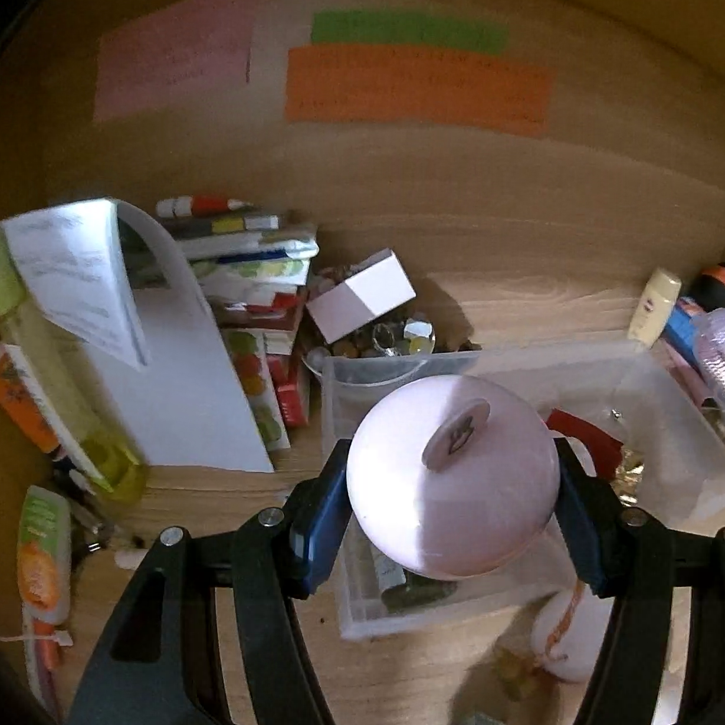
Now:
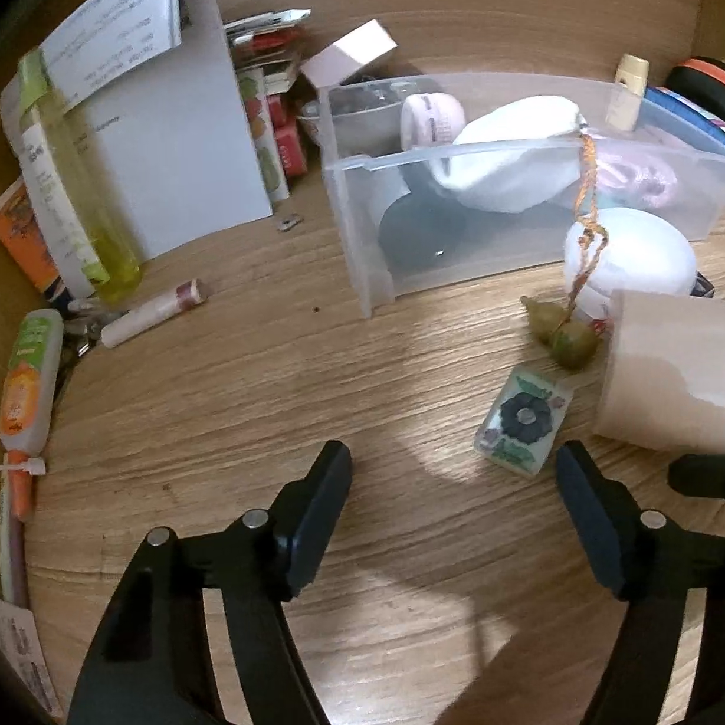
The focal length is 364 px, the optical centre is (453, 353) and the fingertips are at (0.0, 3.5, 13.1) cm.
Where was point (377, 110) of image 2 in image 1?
[386, 383]
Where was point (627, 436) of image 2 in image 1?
out of view
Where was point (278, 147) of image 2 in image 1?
[279, 403]
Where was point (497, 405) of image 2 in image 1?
out of view
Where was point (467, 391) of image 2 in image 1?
[440, 709]
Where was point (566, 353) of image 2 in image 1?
[517, 695]
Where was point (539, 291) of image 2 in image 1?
[509, 636]
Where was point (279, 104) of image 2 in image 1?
[281, 363]
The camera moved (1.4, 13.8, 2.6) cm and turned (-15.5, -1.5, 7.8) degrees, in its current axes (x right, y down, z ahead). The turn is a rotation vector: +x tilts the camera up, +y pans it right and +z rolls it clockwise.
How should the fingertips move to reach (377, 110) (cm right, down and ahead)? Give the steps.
Match in image 1: (386, 383)
Lens distortion: too large to triangulate
Depth ~ 21.9 cm
Right of the camera ~ -5.5 cm
Down from the camera ~ -17.8 cm
From the fingertips = (right, down, depth) - fingertips = (-5.5, -17.8, 21.9) - (0.0, 3.5, 13.1) = (-5.5, -21.3, 8.8) cm
Between the fingers? no
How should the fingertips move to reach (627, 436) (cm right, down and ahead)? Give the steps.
Match in image 1: out of view, so can't triangulate
Depth ~ 11.1 cm
Right of the camera ~ 5.9 cm
Down from the camera ~ 2.8 cm
From the fingertips = (right, down, depth) - fingertips = (5.9, 2.8, 11.1) - (0.0, 3.5, 13.1) = (5.9, -0.7, -2.0) cm
Between the fingers? no
